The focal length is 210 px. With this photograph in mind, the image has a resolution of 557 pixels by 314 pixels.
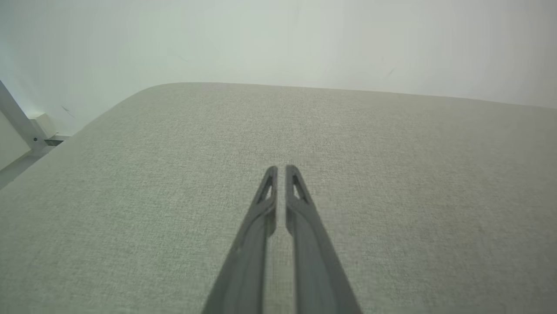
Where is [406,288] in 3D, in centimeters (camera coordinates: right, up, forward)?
(9.2, -8.9, 14.9)

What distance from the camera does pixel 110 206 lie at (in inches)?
7.58

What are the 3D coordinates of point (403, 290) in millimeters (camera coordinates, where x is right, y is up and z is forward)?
(89, -90, 148)

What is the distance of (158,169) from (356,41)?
56.4 cm

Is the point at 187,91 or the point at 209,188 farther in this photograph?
the point at 187,91

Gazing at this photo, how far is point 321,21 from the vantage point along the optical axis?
522 millimetres

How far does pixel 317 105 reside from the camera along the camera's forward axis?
346 millimetres

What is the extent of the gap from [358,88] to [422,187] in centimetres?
48.0

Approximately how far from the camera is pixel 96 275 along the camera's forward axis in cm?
15.0

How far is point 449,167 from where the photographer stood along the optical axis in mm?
234

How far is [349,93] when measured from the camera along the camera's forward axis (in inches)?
15.90

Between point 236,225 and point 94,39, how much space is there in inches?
29.45

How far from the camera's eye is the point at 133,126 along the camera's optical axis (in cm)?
29.8

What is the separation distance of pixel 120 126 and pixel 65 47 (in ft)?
1.852

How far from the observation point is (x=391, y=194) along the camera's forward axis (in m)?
0.205

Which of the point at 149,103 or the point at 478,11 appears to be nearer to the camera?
the point at 149,103

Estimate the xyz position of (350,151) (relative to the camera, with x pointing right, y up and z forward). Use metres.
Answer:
(0.083, 0.016, 0.249)

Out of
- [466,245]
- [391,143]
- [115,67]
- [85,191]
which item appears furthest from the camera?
[115,67]

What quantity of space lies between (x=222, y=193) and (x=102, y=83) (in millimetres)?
734

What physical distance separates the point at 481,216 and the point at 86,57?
3.098ft

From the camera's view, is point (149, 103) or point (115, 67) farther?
point (115, 67)

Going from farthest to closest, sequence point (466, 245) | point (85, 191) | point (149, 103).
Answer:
point (149, 103), point (85, 191), point (466, 245)

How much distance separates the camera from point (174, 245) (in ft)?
0.548
